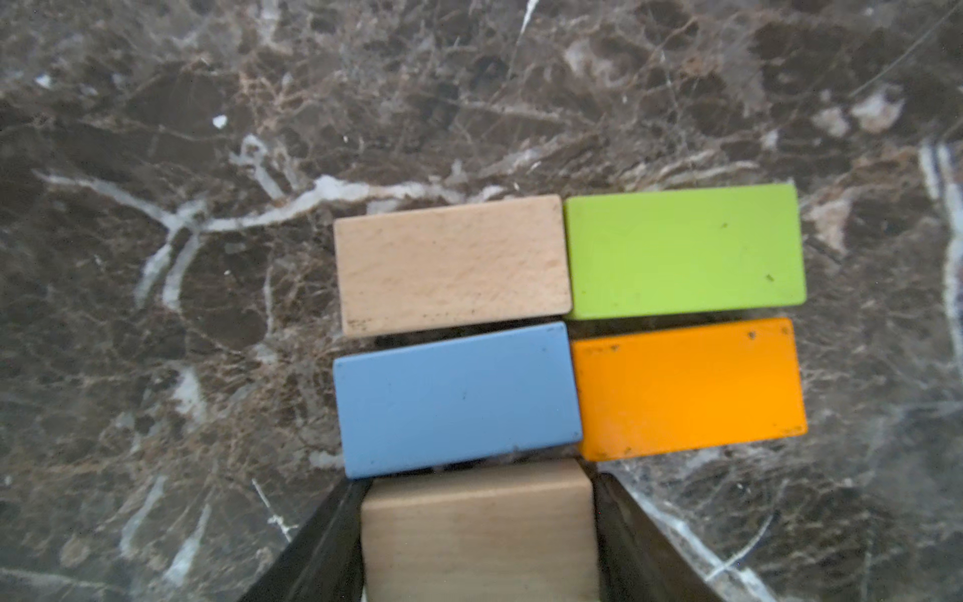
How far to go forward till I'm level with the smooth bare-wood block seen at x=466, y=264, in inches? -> 0.7 inches
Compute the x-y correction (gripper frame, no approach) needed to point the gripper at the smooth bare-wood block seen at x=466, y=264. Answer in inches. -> left 0.1 inches and up 2.2 inches
